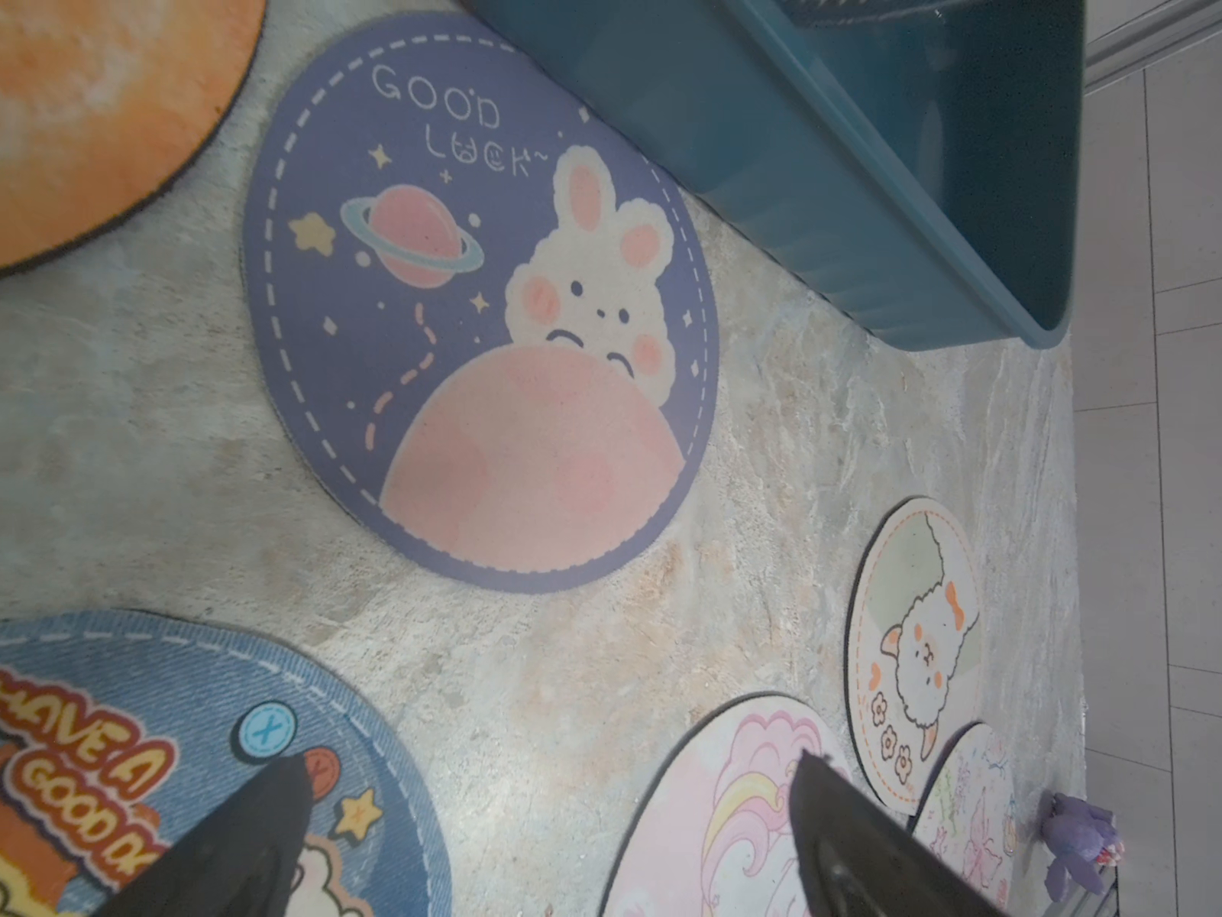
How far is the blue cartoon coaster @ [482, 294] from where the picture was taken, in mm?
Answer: 162 mm.
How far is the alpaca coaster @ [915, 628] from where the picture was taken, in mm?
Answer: 309 mm.
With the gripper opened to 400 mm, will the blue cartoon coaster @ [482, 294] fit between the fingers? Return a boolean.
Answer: True
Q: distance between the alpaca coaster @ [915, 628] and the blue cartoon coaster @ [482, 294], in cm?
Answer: 31.4 cm.
